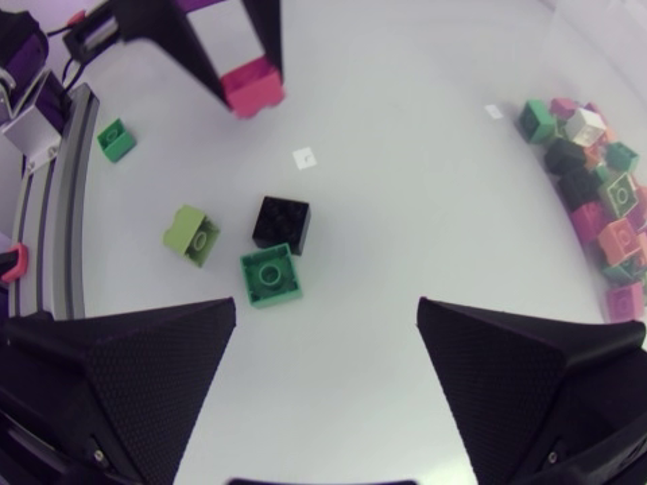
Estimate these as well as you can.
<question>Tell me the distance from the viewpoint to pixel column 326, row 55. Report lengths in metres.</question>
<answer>Somewhere near 0.285 metres.</answer>
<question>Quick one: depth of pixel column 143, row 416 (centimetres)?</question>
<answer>Roughly 5.0 centimetres from the viewpoint.</answer>
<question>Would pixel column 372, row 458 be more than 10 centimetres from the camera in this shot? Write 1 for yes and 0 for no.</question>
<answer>1</answer>
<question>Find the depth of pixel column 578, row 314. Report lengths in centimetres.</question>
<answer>About 18.3 centimetres.</answer>
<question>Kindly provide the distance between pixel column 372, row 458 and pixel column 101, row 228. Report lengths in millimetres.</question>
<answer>I'd say 280 millimetres.</answer>
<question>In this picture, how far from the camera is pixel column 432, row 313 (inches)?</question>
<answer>Its depth is about 3.6 inches.</answer>
